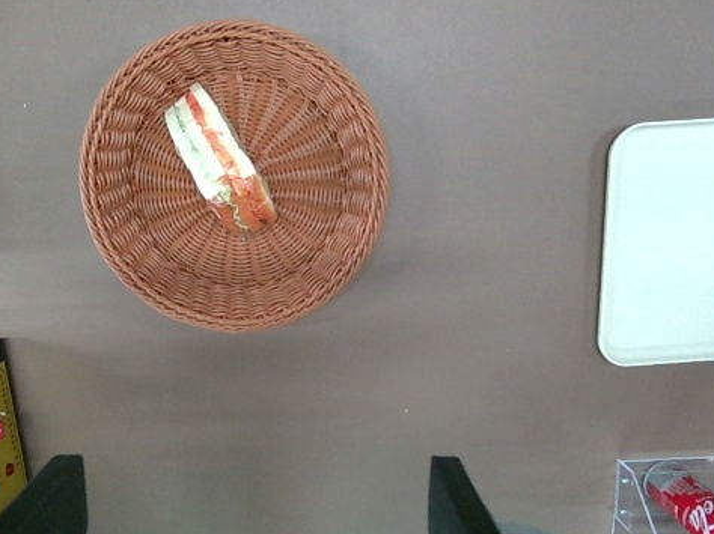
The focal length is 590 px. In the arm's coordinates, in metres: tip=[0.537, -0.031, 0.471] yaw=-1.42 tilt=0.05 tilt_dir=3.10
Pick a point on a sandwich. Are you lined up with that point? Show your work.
Sandwich: pixel (220, 157)
Where the gripper would land: (294, 236)
Gap right in the picture ≈ -0.060 m
Gap up in the picture ≈ 0.083 m
Picture right, in the arm's axes = (cos(yaw), sin(yaw)) = (cos(-1.42), sin(-1.42)) = (0.150, -0.989)
Picture up, in the arm's axes = (-sin(yaw), cos(yaw)) = (0.989, 0.150)
Move = gap right × picture right + gap up × picture up = -0.060 × (0.150, -0.989) + 0.083 × (0.989, 0.150) = (0.073, 0.072) m
Target = tip + move = (0.537, -0.031) + (0.073, 0.072) = (0.610, 0.041) m
Length of the move = √(0.073² + 0.072²) = 0.103 m
Lined up (within 0.02 m)? 0.103 ≥ 0.02, so no
